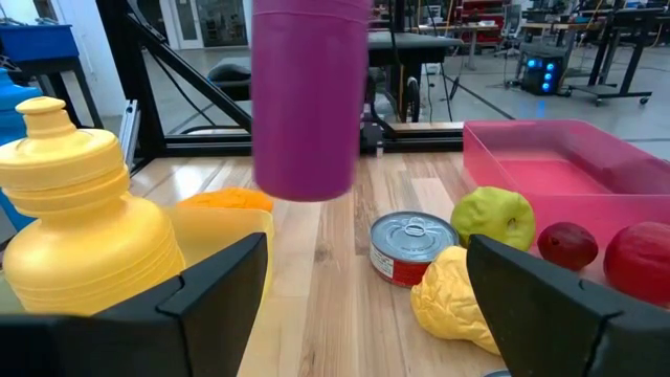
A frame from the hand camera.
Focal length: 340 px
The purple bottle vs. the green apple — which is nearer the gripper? purple bottle
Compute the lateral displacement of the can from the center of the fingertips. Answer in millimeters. right: 59
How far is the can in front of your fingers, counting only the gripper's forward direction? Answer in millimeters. 188
